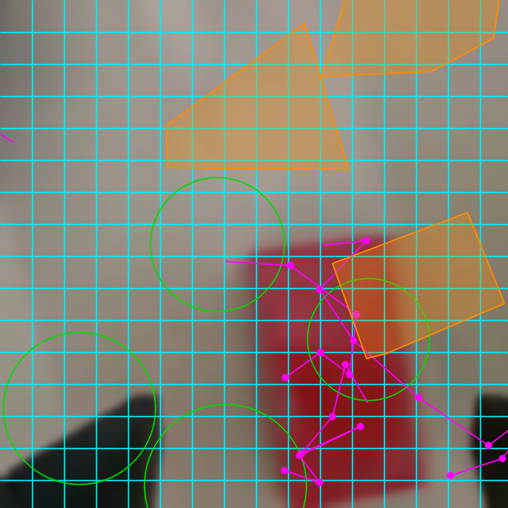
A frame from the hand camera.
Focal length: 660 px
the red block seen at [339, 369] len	6.2cm.
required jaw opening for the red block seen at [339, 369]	3.5cm.
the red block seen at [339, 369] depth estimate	15.3cm.
